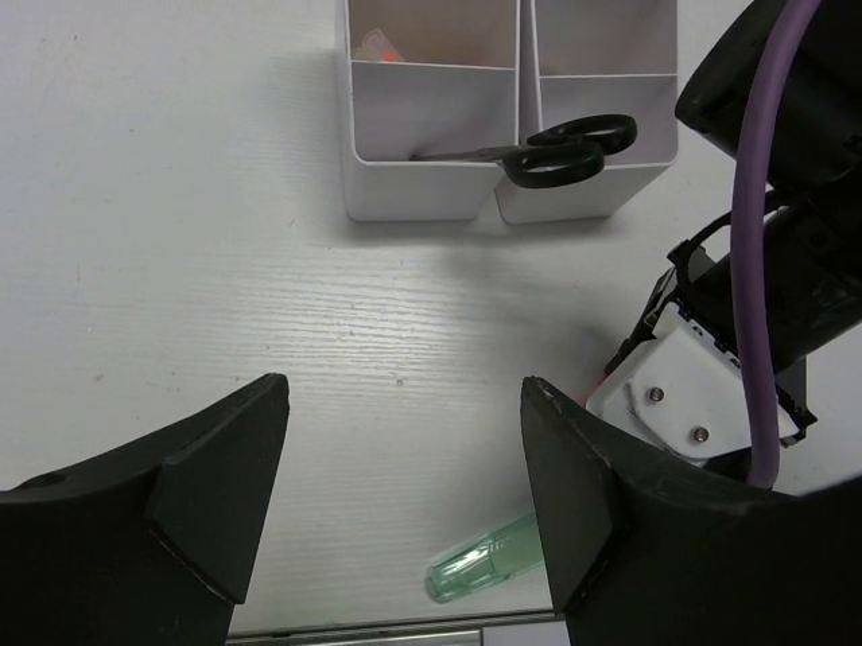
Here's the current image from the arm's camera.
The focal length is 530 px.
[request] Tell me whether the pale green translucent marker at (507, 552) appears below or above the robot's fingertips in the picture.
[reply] below
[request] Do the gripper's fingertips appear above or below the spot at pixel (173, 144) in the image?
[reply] below
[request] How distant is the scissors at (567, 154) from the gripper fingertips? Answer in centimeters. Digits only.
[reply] 15.6
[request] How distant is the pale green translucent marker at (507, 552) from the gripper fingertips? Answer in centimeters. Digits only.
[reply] 19.6
